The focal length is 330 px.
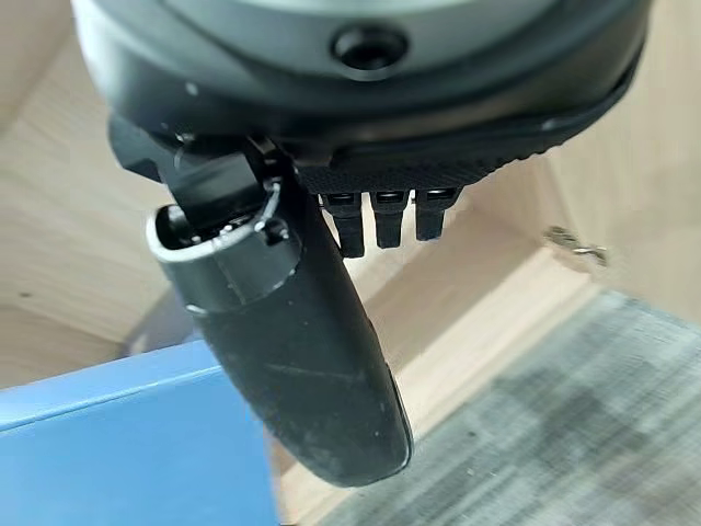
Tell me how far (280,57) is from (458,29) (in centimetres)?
2.1

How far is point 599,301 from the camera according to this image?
0.569 meters

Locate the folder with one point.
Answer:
(119, 437)

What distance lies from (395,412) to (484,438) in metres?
0.617

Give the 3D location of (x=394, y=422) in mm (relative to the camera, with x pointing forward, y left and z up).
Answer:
(89, -12, -40)

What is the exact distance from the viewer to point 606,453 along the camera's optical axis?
491 millimetres

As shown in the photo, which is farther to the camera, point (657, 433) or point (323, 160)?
point (657, 433)

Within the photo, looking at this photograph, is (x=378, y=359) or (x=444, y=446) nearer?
(x=378, y=359)

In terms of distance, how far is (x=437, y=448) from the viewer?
2.095 feet

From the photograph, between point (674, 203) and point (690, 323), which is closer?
point (674, 203)

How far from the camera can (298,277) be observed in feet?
0.200

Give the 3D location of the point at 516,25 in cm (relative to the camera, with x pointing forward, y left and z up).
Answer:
(3.8, -1.9, 2.9)

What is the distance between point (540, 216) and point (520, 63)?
53.5cm

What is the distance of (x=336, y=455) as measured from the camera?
84 millimetres

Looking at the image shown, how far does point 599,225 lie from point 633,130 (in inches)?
6.44

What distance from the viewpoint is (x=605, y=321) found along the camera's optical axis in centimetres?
56.6

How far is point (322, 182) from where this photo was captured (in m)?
0.067

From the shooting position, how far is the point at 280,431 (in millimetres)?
77
